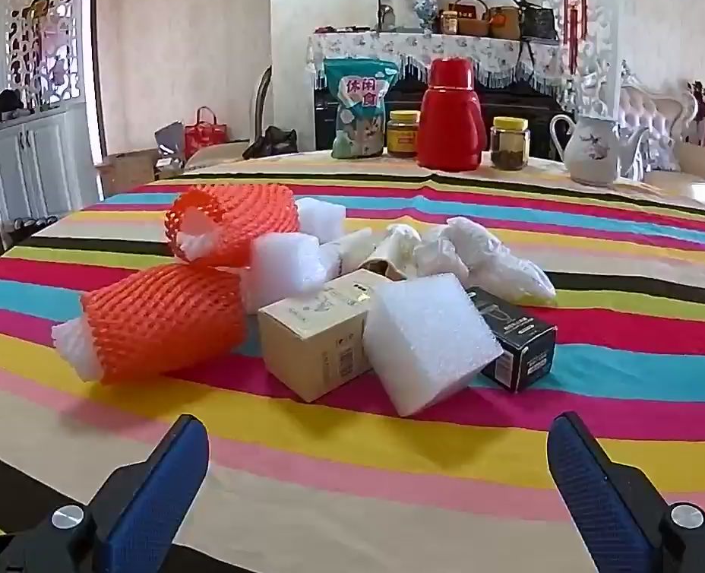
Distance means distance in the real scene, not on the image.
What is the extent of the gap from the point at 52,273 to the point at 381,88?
778 millimetres

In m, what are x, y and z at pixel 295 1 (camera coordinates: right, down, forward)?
(-0.381, -1.778, 2.527)

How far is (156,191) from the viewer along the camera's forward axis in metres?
0.86

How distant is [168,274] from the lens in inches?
12.63

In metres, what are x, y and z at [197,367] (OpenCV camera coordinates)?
(-0.116, 0.060, 0.335)

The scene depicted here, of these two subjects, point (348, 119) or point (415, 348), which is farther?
point (348, 119)

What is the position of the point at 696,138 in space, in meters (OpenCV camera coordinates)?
(2.584, -1.151, 2.727)

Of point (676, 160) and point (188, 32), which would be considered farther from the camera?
point (188, 32)

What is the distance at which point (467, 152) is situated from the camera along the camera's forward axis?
90.0 centimetres

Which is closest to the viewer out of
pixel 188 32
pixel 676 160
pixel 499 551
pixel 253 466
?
pixel 499 551

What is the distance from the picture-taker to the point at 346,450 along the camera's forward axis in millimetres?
257

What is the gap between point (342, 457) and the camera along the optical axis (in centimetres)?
25.2

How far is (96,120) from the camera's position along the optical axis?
12.730 ft

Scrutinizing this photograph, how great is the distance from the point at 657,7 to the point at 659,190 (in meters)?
3.13

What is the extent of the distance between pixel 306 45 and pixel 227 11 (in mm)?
1576

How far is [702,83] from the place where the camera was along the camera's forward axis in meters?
2.77

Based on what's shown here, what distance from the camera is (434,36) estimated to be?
93.73 inches

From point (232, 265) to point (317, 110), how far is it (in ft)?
7.75

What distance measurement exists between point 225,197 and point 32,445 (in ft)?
0.75

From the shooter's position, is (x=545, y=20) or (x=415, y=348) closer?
(x=415, y=348)

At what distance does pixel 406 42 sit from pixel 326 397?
2.57 m

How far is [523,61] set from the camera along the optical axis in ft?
8.01

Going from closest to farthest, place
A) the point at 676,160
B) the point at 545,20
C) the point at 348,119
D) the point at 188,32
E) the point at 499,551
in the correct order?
the point at 499,551 < the point at 348,119 < the point at 545,20 < the point at 676,160 < the point at 188,32
